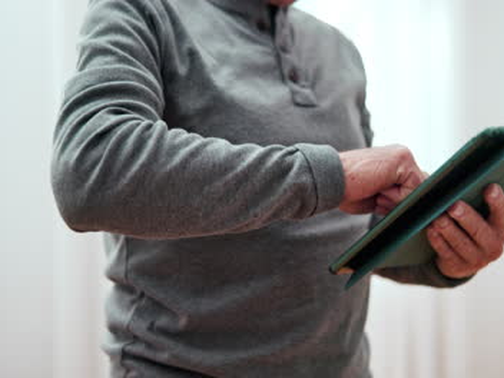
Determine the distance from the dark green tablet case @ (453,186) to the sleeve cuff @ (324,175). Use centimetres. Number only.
14.7
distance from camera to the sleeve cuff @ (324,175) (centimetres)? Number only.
75.7
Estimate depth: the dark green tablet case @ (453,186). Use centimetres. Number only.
79.5
